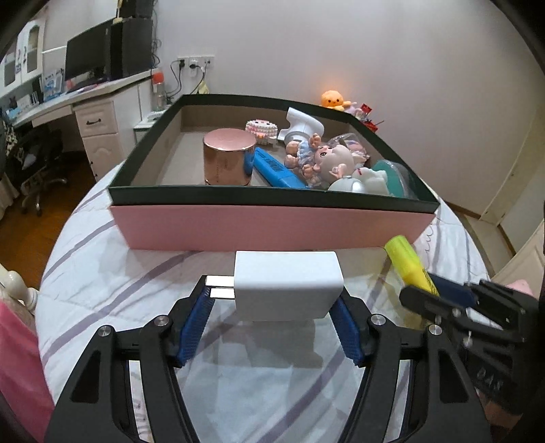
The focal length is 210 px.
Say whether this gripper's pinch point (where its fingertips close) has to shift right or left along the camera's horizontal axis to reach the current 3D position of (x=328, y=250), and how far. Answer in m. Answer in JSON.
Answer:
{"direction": "right", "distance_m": 0.051}

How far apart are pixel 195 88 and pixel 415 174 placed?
1350mm

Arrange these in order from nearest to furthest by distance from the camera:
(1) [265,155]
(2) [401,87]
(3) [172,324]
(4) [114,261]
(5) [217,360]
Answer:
1. (3) [172,324]
2. (5) [217,360]
3. (4) [114,261]
4. (1) [265,155]
5. (2) [401,87]

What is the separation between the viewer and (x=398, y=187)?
0.176 metres

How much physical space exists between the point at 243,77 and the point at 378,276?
1.324 metres

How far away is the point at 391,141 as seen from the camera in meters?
1.312

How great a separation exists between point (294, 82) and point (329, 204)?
128.3 centimetres

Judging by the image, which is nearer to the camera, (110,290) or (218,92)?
(110,290)

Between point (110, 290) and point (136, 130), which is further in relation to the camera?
point (136, 130)

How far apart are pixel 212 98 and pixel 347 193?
0.821 ft

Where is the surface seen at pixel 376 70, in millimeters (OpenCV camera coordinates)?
(705, -994, 942)

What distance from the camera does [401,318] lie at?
13.1 cm

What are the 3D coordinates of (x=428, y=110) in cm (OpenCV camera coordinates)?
(122.3, -86.3, 106.1)

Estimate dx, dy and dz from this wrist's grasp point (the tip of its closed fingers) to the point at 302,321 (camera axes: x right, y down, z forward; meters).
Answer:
(0.023, 0.028, -0.007)

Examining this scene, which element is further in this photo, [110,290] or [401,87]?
[401,87]

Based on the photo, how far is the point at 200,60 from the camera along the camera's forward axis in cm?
94.6

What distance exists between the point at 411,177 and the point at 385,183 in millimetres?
63

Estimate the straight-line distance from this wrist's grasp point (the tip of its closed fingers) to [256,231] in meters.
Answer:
0.032

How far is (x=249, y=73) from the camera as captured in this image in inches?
40.74

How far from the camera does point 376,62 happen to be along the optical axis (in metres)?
0.904

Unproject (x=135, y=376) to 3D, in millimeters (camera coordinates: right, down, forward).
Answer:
(-76, 87, 78)

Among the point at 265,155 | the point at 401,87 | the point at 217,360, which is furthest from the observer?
the point at 401,87

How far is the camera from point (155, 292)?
0.392ft

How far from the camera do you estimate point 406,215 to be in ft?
0.498

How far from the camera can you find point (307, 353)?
0.358ft

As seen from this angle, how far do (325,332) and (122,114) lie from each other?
1179 millimetres

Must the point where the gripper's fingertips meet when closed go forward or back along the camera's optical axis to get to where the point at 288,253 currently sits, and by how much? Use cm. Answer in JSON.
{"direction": "back", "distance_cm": 3.4}
